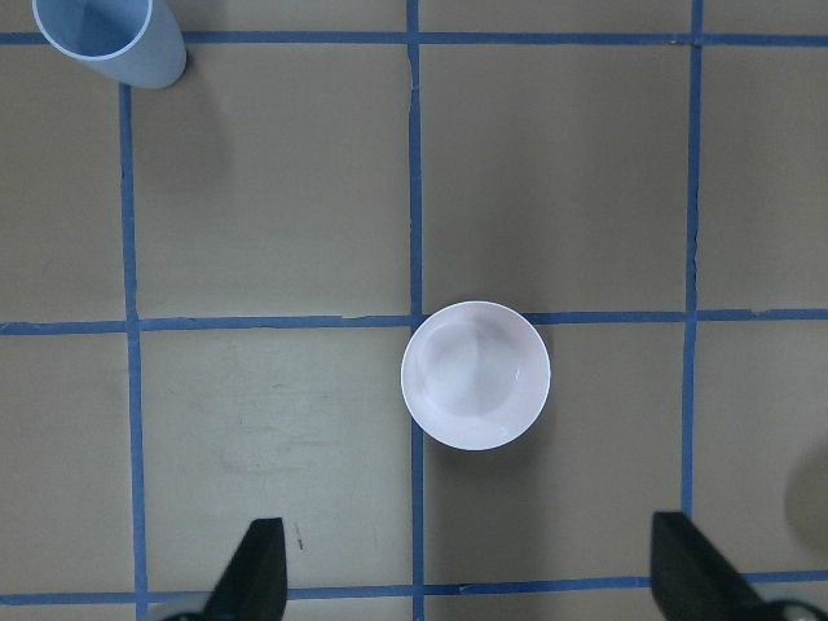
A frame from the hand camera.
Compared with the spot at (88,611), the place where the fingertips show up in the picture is higher.
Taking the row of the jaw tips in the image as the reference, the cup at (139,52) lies above it.
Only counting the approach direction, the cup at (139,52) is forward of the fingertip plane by 27 cm.
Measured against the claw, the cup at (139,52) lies left.
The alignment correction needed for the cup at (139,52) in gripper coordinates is 21 cm to the left and 21 cm up.
